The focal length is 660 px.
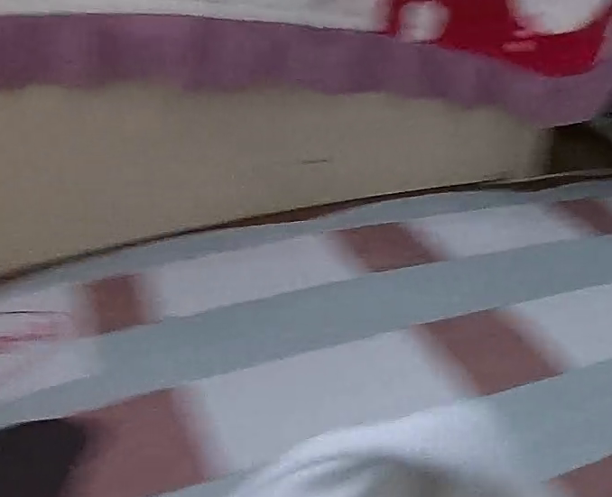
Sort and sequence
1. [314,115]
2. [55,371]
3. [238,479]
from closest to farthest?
[238,479]
[55,371]
[314,115]

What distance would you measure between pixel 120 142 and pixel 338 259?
172mm

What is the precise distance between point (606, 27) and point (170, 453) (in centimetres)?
45.7

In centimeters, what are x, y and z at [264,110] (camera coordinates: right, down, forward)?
(-3.1, -9.8, 47.1)

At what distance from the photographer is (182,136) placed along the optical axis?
45.7 centimetres

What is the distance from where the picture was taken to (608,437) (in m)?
0.315

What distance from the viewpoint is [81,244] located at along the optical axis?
467mm

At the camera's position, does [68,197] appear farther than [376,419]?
Yes

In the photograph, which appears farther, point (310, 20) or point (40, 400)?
point (310, 20)

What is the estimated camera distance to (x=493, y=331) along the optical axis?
394mm

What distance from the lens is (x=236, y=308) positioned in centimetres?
41.4

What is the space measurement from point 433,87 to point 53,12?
0.282m

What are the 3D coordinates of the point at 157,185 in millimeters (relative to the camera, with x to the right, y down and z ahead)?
(-105, -47, 469)

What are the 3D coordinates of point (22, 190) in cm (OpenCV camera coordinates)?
(-19.3, -4.7, 42.9)

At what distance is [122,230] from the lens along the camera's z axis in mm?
475

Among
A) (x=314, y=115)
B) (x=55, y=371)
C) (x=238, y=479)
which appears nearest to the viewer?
(x=238, y=479)

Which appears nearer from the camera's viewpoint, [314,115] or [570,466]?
[570,466]

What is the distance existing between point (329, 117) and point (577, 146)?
313mm

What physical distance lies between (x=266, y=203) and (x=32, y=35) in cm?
21.9

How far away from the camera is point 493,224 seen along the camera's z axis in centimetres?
51.7

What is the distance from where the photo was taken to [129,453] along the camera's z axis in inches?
12.26

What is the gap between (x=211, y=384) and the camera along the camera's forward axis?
0.354 metres

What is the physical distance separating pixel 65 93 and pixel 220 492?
270 millimetres
